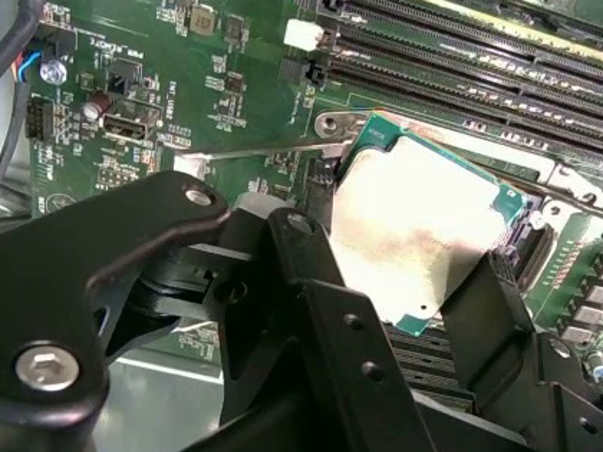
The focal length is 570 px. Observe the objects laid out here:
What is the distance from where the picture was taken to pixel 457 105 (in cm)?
17.7

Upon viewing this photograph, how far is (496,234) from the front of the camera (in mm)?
144

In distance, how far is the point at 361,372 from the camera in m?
0.080

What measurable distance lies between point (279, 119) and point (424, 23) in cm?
5.4

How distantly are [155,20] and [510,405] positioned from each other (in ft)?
0.479

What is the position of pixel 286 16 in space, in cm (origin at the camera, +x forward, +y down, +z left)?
(17.2, -6.2, 0.4)

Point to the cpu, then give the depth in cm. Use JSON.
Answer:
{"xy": [414, 237], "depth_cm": 14.4}

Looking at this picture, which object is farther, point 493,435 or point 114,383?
point 114,383

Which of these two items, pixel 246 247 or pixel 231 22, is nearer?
pixel 246 247

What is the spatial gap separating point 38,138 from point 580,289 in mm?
201

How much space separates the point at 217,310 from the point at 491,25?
0.114 meters

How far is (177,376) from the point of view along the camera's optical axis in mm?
241

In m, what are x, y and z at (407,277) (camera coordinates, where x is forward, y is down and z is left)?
(0.151, 0.014, -0.028)

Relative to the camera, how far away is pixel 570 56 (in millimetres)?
166

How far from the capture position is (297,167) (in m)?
0.197

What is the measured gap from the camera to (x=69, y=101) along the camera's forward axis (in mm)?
194

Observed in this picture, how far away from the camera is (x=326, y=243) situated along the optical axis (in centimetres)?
11.7

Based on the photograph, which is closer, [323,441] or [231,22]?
[323,441]
